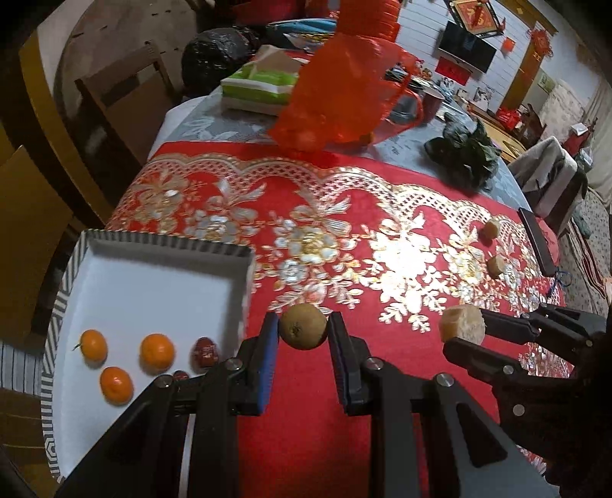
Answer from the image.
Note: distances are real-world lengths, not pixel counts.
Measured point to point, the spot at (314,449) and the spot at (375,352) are 106 mm apart.
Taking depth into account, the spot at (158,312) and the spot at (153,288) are 27 mm apart.
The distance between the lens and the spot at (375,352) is 198 mm.
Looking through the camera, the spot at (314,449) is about 151 mm away.
